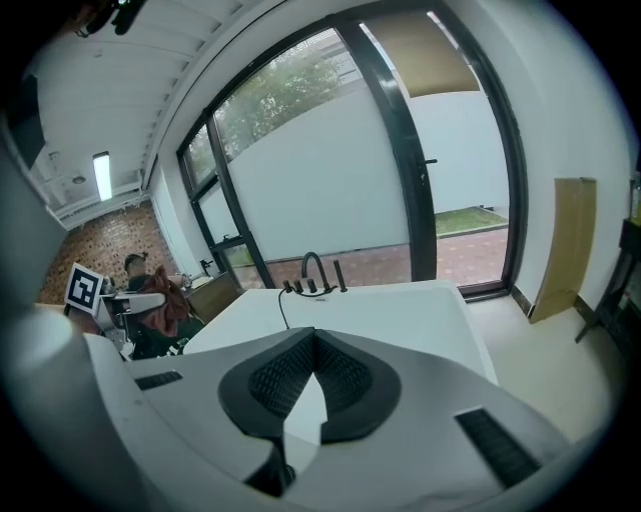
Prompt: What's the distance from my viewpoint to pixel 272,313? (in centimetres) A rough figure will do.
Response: The camera is 110 centimetres from pixel 272,313.

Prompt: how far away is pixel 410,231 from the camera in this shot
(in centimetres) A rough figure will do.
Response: Around 100 centimetres.

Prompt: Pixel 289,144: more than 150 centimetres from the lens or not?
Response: No.

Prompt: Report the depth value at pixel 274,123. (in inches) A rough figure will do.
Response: It's roughly 40 inches from the lens.

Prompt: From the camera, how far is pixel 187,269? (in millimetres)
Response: Roughly 1998 millimetres.

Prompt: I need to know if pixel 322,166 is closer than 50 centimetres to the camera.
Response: No.

